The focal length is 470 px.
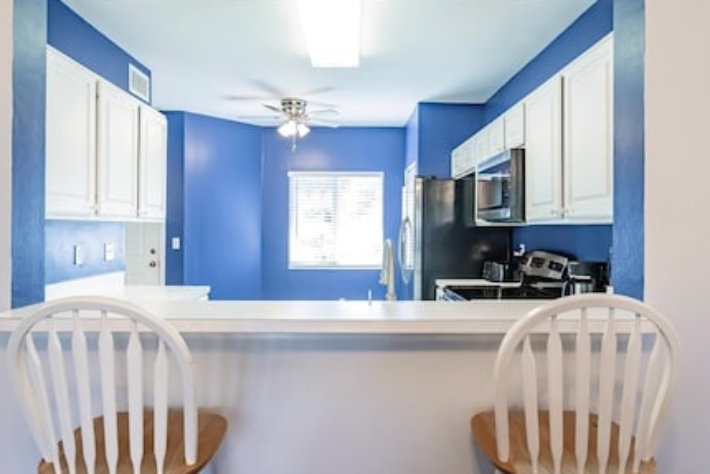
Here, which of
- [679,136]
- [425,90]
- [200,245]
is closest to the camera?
[679,136]

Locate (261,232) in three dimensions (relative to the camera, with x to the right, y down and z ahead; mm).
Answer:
(-1098, -59, 5527)

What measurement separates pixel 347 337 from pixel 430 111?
138 inches

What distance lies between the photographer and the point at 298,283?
18.4ft

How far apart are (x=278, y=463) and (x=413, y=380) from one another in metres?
0.48

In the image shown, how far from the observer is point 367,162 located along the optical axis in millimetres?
5599

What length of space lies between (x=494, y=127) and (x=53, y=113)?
2525 millimetres

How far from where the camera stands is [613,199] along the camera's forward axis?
5.47ft

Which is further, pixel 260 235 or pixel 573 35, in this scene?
pixel 260 235

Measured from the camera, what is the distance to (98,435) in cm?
126

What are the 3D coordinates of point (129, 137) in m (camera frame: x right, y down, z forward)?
(-1.28, -0.56, 2.67)

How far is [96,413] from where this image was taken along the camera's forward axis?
139 cm

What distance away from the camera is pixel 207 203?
5007 millimetres

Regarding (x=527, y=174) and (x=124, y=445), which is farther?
(x=527, y=174)

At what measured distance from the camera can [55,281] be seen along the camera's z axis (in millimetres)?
2353

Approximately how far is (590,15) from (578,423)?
86.1 inches

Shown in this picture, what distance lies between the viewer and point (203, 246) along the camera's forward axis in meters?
4.94

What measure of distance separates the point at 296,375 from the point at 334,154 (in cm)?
440

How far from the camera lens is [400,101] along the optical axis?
175 inches

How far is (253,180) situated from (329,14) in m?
3.29

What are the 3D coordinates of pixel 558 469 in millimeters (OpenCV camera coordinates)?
(462, 529, 1077)

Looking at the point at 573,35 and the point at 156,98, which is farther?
the point at 156,98

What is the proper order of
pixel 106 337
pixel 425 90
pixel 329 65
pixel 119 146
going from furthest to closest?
pixel 425 90 > pixel 329 65 > pixel 119 146 > pixel 106 337
